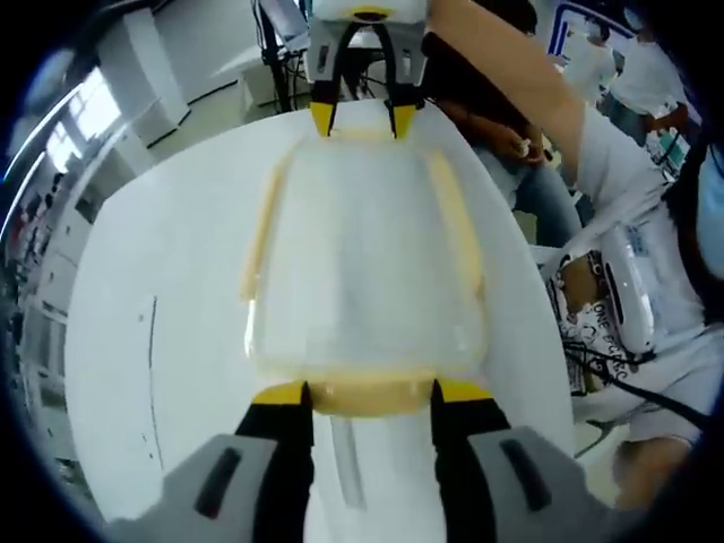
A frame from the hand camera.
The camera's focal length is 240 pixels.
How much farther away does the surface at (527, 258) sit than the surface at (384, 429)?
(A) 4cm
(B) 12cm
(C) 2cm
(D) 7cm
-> D
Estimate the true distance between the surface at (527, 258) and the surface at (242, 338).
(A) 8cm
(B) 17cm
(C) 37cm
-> C
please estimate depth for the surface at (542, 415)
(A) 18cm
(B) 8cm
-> A
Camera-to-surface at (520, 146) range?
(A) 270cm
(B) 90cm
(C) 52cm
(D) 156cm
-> C
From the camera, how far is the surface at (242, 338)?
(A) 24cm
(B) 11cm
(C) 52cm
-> A
